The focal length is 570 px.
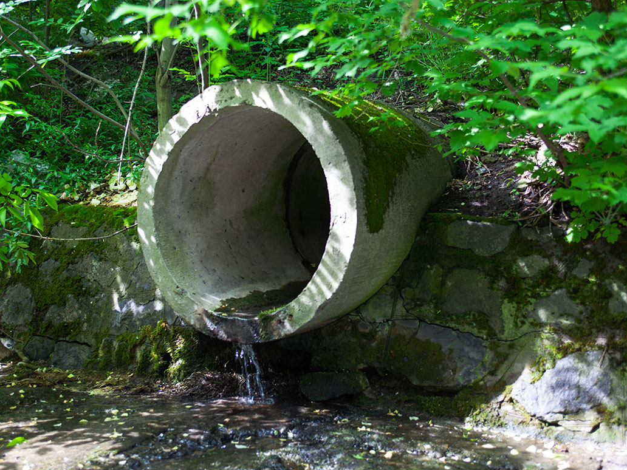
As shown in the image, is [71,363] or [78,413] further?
[71,363]

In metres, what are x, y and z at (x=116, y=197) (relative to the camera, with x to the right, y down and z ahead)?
(-1.62, -0.31, 4.70)

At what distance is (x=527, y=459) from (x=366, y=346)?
3.72 feet

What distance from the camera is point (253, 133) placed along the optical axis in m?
3.84

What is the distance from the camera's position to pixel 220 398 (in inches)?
144

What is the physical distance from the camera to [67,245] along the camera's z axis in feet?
14.6

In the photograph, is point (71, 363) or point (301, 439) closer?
point (301, 439)

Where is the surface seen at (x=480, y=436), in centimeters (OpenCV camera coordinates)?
(86, 103, 296)

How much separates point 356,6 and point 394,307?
3.08 m

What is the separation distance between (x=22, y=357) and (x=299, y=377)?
2129mm

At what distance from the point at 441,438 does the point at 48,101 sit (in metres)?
4.84

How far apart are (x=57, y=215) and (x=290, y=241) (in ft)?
6.23

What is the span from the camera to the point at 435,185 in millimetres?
3654

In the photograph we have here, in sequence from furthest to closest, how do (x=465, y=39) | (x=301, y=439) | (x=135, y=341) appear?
(x=135, y=341) > (x=301, y=439) > (x=465, y=39)

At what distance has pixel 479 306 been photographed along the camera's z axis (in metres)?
3.29

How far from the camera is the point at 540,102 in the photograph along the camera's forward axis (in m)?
2.25

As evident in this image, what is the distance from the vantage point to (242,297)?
3685 millimetres

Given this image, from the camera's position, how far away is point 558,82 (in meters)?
2.88

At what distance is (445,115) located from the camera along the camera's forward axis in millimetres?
4527

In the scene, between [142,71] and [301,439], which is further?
[142,71]

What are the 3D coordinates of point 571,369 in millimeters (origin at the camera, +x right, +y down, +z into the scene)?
(1314, 687, 2966)

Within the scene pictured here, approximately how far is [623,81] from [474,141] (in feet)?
2.16

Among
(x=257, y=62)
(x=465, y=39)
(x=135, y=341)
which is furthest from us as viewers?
(x=257, y=62)
